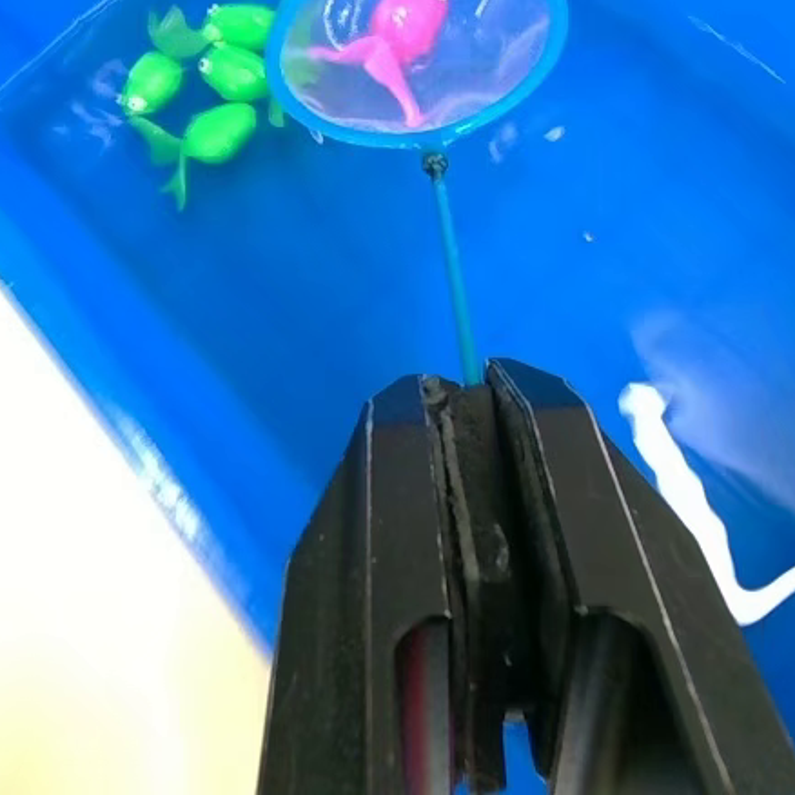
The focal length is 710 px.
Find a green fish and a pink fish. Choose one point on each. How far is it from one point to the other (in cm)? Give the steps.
Green fish: pixel (233, 69), depth ≈ 22.1 cm
Pink fish: pixel (409, 15), depth ≈ 17.2 cm
Difference across the image ≈ 5.6 cm
Depth difference = 22.1 - 17.2 = 4.9 cm
Distance = sqrt(difference across the image^2 + depth difference^2) = sqrt(5.6^2 + 4.9^2) = 7.4 cm
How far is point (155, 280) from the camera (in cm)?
22.0
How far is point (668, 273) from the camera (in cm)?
19.8
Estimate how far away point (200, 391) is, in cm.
20.4
